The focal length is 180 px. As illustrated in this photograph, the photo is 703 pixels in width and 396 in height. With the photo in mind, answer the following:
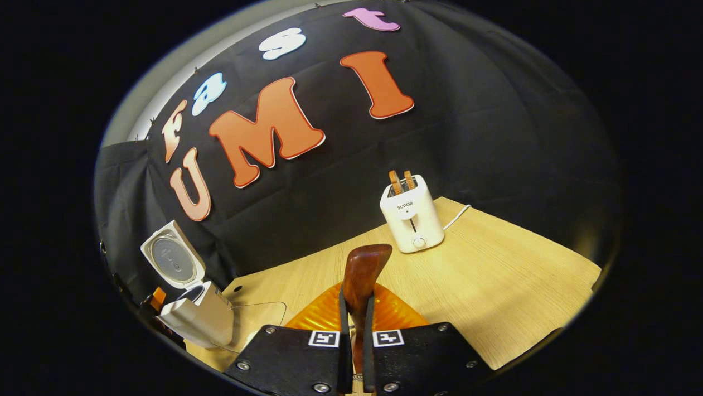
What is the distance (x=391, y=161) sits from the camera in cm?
54.8

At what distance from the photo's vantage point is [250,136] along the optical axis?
486 millimetres

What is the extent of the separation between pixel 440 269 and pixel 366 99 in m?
0.560

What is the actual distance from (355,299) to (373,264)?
0.034m

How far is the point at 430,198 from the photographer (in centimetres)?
37.9

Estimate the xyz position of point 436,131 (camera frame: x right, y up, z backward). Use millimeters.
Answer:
(285, 256, -515)

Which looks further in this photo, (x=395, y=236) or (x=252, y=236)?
(x=252, y=236)

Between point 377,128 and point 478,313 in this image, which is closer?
point 478,313

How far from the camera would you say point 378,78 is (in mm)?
444

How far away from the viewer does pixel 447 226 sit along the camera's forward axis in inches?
17.26

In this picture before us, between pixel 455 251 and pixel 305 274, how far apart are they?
456 mm

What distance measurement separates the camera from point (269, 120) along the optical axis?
0.473 metres

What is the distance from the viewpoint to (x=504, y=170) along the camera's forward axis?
432 millimetres

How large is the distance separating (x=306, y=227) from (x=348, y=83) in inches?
22.59

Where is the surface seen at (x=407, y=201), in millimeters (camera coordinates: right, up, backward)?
(122, -7, -376)

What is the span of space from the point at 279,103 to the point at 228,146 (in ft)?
0.800

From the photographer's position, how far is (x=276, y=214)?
587 mm

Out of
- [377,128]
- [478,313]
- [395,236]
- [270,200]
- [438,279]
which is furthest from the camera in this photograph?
[270,200]

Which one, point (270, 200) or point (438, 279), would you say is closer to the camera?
point (438, 279)

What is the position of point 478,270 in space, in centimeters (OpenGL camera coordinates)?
(24.4, -15.7, -25.1)

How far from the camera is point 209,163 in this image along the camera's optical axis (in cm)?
51.2

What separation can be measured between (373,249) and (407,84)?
60.3 cm

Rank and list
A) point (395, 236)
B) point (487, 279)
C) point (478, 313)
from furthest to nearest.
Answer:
point (395, 236), point (487, 279), point (478, 313)
